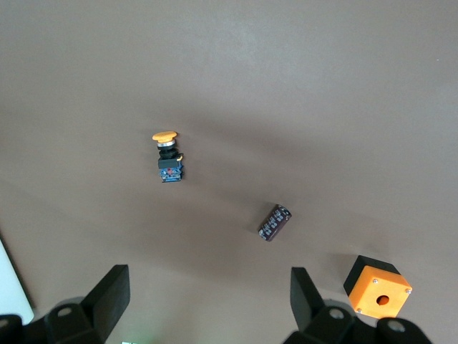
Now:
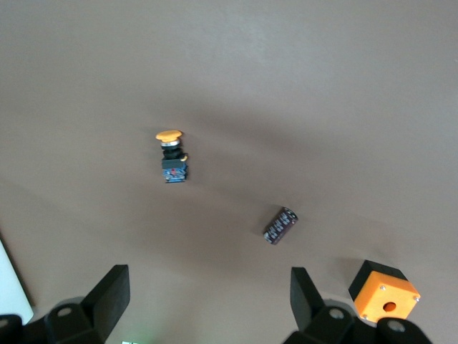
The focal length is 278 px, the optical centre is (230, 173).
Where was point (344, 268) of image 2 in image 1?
[338, 264]
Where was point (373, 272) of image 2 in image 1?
[366, 267]
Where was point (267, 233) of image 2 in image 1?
[261, 230]
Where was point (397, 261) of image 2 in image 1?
[390, 255]
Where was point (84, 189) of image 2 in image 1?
[83, 190]
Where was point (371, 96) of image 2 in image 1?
[358, 95]
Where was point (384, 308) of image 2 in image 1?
[378, 302]
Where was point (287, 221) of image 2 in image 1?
[281, 218]
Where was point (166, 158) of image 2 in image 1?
[162, 158]
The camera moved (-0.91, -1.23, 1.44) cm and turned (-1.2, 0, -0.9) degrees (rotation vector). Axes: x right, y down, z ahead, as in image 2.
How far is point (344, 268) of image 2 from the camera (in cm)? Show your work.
Same point in image 1: (338, 264)
Lens distortion: small
Corrected for the turn = (338, 264) rotated by (1.2, 0, 0.9) degrees = (336, 259)
Shift in y = 259 - 268 = -9 px, too small to triangulate
Estimated depth ≈ 51.4 cm
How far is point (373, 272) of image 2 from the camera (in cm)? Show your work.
Same point in image 1: (366, 267)
Lens distortion: small
Corrected for the turn = (366, 267) rotated by (1.2, 0, 0.9) degrees = (364, 263)
Shift in x = 364 - 373 = -9 px, too small to triangulate
Estimated depth ≈ 47.5 cm
